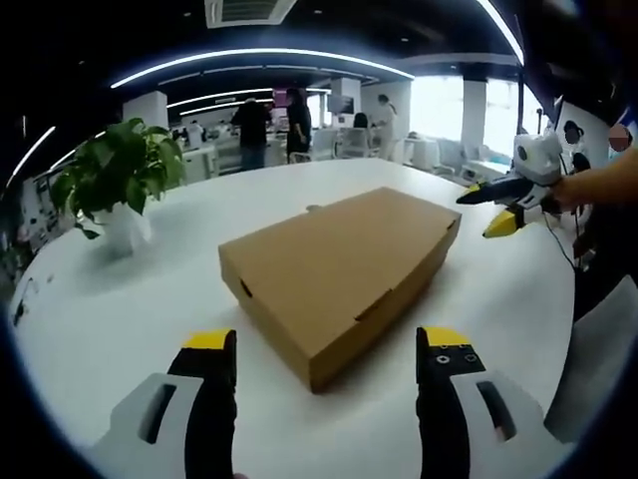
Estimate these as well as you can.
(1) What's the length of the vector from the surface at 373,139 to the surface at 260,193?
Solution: 3.46m
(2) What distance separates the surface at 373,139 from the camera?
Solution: 3.48m
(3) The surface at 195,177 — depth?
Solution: 2.43m
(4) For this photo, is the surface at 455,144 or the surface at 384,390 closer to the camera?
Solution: the surface at 384,390
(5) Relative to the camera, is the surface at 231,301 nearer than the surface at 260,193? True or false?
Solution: true
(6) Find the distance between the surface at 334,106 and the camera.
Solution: 3.19m
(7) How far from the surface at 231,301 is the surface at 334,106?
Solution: 3.80m
